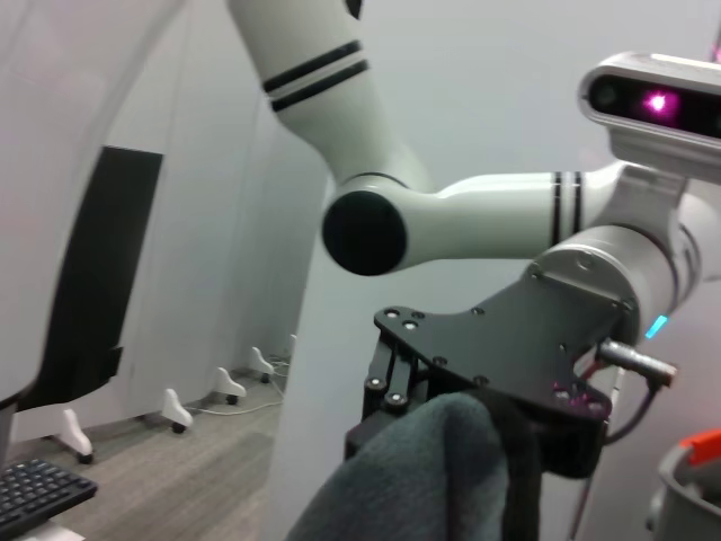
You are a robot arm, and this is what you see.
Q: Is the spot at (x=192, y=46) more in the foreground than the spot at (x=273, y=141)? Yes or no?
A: yes
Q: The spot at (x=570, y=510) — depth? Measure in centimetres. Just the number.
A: 74
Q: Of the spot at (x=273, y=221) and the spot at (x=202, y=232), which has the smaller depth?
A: spot at (x=202, y=232)
